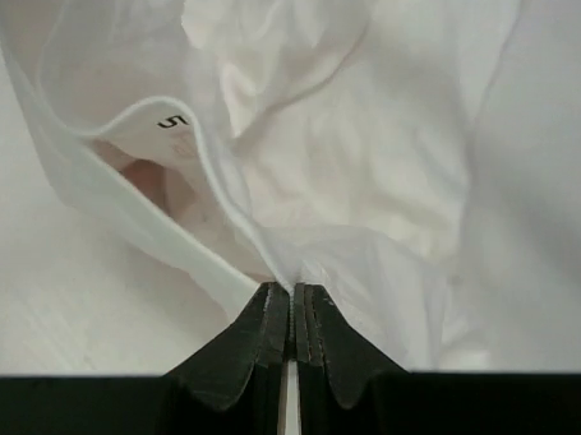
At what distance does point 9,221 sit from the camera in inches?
13.55

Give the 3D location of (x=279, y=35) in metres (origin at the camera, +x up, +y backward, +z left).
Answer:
(0.115, -0.320, 0.007)

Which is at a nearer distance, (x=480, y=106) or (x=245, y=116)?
(x=245, y=116)

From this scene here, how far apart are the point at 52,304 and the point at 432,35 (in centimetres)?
32.4

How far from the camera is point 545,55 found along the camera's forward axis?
36.0 cm

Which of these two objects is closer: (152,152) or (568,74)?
(152,152)

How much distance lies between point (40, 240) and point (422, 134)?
0.272m

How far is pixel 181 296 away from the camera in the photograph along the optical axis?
336 millimetres

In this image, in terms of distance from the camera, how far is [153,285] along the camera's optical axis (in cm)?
33.7

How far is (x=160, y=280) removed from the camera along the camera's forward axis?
0.338 m

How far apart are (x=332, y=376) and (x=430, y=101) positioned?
312 millimetres

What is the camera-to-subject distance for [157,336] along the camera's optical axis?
333mm

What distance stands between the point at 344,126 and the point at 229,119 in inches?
3.34

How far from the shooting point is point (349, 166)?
343 millimetres

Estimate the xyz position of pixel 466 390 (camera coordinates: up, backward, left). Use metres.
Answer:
(-0.011, -0.033, -0.012)

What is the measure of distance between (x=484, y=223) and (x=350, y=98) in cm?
12.7

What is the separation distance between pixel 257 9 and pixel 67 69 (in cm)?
16.8

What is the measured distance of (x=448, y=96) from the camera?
0.356 meters

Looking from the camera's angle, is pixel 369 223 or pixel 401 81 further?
pixel 401 81

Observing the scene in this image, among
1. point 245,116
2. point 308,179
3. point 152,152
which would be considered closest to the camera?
point 152,152

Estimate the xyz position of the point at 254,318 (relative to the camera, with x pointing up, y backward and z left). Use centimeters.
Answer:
(-2.2, -10.9, 0.8)

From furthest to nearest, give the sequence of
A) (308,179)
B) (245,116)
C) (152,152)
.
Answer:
1. (308,179)
2. (245,116)
3. (152,152)

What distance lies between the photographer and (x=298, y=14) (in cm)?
32.6
